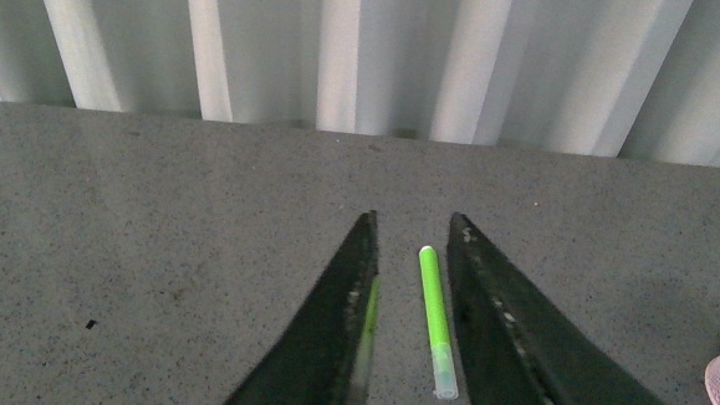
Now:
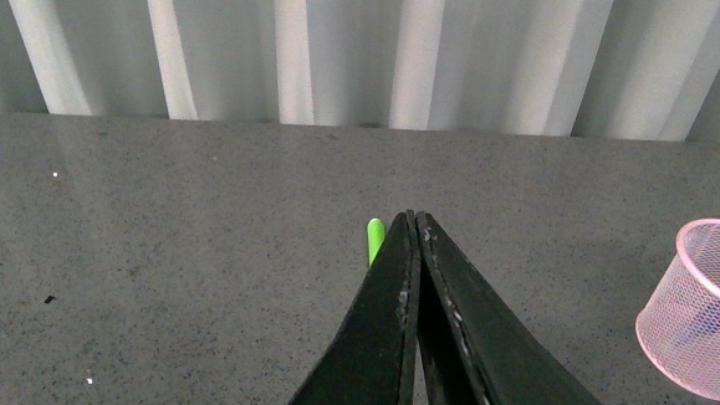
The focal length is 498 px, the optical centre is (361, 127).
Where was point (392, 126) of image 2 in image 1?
[434, 138]
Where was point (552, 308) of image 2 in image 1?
[617, 356]
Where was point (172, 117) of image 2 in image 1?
[205, 118]
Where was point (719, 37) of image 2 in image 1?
out of view
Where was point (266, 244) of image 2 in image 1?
[314, 269]
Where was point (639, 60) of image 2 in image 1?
[700, 83]
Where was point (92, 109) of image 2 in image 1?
[122, 106]
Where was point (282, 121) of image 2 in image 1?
[320, 127]
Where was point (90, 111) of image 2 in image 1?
[120, 107]
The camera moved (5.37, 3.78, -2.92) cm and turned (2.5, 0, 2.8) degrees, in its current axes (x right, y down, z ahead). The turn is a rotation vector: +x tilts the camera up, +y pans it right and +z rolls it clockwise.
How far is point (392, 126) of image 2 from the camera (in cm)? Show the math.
In image 1: (434, 138)
Lens distortion: small
With the camera's turn undone = (434, 138) rotated by (-2.5, 0, -2.8) degrees = (435, 156)
Shift in x = 435 - 392 = 43 px
Pixels from centre = 435 - 361 = 74 px
Depth = (focal length × move right - pixels from centre × move ahead) / shift = (498 × 5.37 - 74 × (-2.92)) / 43 = (2674.26 - (-216.08)) / 43 = 2890.34 / 43 = 67.2 cm
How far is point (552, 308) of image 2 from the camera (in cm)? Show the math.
In image 1: (617, 356)
Lens distortion: small
With the camera's turn undone = (617, 356) rotated by (-2.5, 0, -2.8) degrees = (634, 370)
Shift in x = 634 - 552 = 82 px
Pixels from centre = 634 - 361 = 273 px
Depth = (focal length × move right - pixels from centre × move ahead) / shift = (498 × 5.37 - 273 × (-2.92)) / 82 = (2674.26 - (-797.16)) / 82 = 3471.42 / 82 = 42.3 cm
